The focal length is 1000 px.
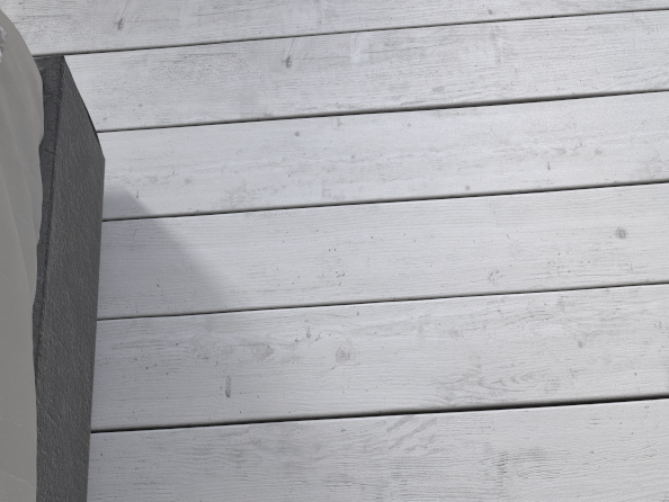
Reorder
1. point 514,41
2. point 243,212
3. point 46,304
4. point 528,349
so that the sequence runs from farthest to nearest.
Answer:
point 514,41
point 243,212
point 528,349
point 46,304

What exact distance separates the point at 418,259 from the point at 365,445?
302 mm

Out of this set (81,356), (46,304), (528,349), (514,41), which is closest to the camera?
(46,304)

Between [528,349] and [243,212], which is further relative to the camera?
[243,212]

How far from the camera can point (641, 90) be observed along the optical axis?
169cm

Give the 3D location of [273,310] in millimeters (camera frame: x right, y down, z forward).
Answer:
(-93, 89, 1518)

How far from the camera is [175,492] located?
140 cm

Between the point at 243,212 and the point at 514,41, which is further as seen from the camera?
the point at 514,41

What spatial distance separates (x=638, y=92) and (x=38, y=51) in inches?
41.1

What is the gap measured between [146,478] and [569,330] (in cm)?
65

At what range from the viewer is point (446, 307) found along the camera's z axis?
1515 millimetres

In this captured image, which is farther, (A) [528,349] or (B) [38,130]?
(A) [528,349]

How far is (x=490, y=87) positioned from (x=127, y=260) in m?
0.67

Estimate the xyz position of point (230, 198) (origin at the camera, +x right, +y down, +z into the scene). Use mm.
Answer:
(-169, -85, 1607)

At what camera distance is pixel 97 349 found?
4.89 feet

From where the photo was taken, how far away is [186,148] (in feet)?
5.42

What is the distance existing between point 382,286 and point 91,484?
0.51 metres

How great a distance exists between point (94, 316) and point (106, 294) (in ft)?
0.29

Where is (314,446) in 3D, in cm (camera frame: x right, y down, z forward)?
(-3, 27, 142)

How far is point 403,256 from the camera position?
1556 mm

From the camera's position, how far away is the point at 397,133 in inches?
65.4

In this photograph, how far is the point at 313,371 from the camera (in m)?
1.47

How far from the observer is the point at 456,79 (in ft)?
5.60
